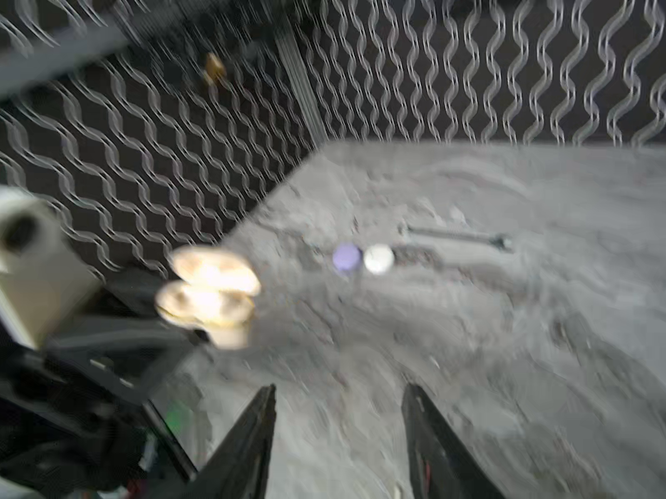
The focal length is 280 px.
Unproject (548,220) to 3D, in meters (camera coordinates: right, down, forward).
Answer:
(0.324, -0.042, 0.410)

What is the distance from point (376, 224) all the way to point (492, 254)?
20.3 centimetres

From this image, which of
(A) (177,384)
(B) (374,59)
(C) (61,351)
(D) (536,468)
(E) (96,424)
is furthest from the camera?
(B) (374,59)

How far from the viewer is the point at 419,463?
85mm

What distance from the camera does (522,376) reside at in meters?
0.295

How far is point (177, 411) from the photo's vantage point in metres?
0.405

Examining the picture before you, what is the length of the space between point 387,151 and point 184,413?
2.101ft

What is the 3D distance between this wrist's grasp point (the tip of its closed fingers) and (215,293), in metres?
0.100

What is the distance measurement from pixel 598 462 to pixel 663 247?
0.868ft

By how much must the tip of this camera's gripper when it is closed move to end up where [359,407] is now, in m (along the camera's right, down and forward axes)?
(0.030, 0.124, 0.233)

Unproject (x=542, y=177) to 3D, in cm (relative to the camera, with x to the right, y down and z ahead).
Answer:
(36.2, -11.7, 47.0)

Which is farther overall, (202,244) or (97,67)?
(202,244)

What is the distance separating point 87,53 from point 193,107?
184mm

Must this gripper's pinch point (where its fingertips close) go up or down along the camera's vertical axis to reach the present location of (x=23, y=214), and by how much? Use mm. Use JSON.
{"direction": "up", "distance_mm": 66}

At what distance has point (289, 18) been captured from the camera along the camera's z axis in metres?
0.632

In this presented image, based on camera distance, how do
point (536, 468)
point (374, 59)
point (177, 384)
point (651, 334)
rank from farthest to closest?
1. point (374, 59)
2. point (177, 384)
3. point (651, 334)
4. point (536, 468)

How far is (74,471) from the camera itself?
0.881 ft

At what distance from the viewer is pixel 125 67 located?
1.654 feet

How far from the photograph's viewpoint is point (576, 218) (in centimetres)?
39.7

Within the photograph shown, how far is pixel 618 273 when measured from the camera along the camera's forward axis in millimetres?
329

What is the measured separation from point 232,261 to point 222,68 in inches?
19.10

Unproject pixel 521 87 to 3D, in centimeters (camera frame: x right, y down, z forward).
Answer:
(36.3, -29.3, 52.0)

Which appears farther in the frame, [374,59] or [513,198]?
[374,59]

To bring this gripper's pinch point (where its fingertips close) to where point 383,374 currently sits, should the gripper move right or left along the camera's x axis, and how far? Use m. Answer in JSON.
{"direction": "right", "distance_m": 0.062}

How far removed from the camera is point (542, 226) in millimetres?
406

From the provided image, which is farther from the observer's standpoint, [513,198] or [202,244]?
[202,244]

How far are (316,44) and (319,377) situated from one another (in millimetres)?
744
